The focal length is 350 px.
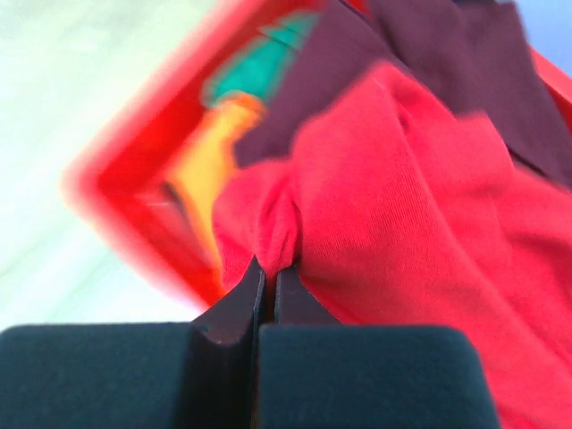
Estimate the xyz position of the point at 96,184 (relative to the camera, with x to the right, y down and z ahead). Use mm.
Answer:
(-139, -23, 252)

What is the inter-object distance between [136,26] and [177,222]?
0.195 meters

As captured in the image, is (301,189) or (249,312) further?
(301,189)

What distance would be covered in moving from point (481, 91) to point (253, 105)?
0.462 feet

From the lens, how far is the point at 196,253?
30.5 cm

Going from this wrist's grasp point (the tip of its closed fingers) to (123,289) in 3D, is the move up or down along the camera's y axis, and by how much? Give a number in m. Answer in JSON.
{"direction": "down", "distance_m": 0.046}

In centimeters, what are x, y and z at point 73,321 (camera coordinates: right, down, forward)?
(-19.5, 9.5, 31.5)

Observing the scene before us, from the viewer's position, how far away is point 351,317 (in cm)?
13.9

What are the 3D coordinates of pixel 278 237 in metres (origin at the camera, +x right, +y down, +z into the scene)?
(-0.003, 0.007, 0.118)

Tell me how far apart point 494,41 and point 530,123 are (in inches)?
2.11

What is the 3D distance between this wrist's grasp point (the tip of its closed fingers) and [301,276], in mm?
24

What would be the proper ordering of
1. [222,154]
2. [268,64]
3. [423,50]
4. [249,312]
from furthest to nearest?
[268,64] > [222,154] > [423,50] > [249,312]

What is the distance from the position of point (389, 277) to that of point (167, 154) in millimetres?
240

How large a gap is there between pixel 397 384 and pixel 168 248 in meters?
0.270

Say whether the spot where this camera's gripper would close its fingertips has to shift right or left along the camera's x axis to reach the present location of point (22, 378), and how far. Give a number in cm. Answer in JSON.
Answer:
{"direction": "left", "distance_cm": 1.8}

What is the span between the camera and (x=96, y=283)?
31.6 cm

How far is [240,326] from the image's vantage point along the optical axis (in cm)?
7.6

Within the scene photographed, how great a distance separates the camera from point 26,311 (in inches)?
12.51

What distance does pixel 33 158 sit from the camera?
32.9 centimetres

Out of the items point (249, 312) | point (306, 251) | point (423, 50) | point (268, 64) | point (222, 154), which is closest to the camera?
point (249, 312)

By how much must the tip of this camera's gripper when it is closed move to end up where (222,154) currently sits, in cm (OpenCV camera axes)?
(-3.9, -6.2, 9.2)

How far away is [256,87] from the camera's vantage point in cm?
25.5

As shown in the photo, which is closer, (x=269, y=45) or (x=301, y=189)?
(x=301, y=189)

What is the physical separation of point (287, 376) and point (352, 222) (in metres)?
0.093

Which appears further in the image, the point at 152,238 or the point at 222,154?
the point at 152,238

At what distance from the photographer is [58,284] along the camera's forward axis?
12.52 inches

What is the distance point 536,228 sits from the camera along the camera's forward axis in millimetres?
160
